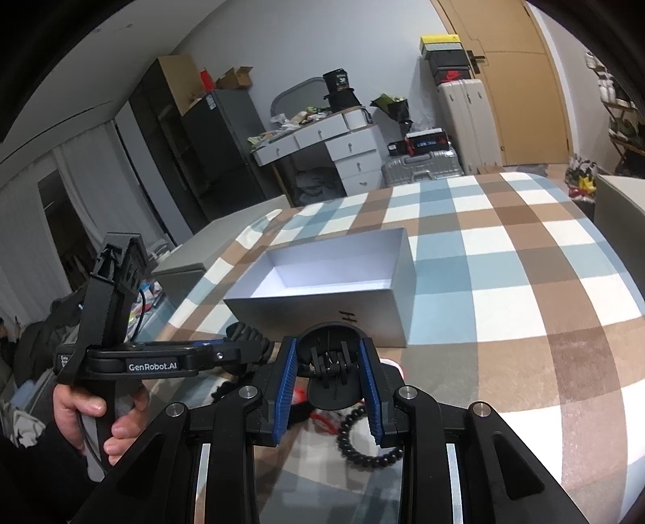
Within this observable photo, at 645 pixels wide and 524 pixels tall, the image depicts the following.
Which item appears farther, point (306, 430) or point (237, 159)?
point (237, 159)

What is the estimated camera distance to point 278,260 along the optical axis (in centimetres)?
31.8

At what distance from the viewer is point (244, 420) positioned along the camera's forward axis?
6.3 cm

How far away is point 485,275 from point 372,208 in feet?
1.00

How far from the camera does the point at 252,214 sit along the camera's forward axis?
0.67 metres

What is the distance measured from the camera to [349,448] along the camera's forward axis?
13.7 cm

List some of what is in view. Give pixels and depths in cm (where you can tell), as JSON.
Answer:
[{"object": "open grey box", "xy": [322, 310], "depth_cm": 20.1}, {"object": "black bead bracelet", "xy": [363, 447]}]

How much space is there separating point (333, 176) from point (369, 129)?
565 mm

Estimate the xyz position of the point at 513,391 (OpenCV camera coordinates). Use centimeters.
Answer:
(12.7, 7.7, 12.3)

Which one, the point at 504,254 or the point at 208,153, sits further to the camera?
the point at 208,153

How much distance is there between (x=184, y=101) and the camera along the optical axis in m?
1.64

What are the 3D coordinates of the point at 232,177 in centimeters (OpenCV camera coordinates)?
(-85.1, -90.2, 194.8)

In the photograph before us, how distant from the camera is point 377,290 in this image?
170 mm

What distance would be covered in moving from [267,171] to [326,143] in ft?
2.20

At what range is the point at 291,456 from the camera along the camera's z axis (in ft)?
0.49

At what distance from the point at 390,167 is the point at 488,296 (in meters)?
1.32

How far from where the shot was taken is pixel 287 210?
2.168ft

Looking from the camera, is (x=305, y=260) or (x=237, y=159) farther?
(x=237, y=159)
